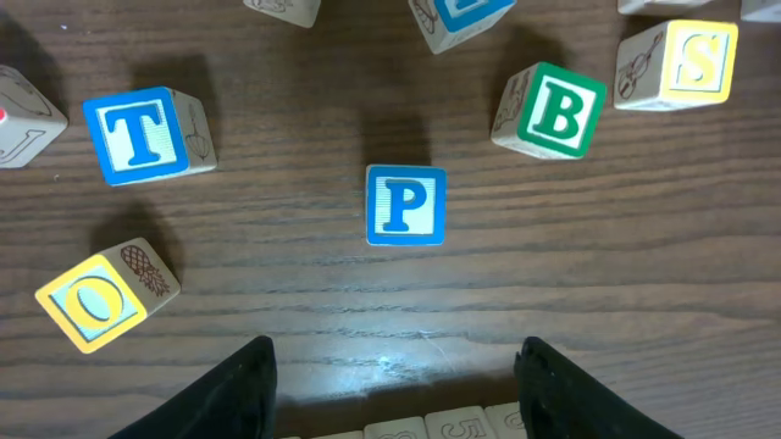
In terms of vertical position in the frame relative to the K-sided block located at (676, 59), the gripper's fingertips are further down.
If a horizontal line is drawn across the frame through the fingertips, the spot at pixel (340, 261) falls above it.
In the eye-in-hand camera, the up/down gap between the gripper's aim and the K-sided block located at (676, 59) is 2.4 inches up.
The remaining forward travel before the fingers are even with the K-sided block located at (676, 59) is 3.7 inches.
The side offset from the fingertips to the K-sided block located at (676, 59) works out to 4.4 inches right.
